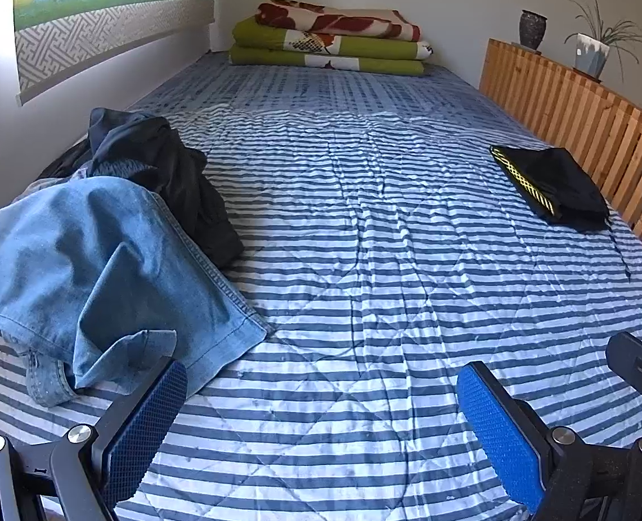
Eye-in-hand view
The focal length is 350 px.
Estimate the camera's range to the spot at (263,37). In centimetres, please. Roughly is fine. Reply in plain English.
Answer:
The z-distance from the camera to the spot at (263,37) is 115 centimetres.
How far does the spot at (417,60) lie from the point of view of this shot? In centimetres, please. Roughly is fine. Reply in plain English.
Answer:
Along the camera's viewing axis, the spot at (417,60) is 122 centimetres out.
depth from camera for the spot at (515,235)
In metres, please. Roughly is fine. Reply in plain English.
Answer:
From the lens, the spot at (515,235) is about 0.52 metres away.
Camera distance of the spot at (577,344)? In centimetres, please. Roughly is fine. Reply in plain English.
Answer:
The spot at (577,344) has a depth from the camera of 35 centimetres.
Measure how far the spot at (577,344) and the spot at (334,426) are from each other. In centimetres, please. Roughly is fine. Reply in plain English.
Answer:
The segment joining the spot at (577,344) and the spot at (334,426) has a length of 33 centimetres.
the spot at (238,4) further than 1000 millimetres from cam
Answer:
Yes
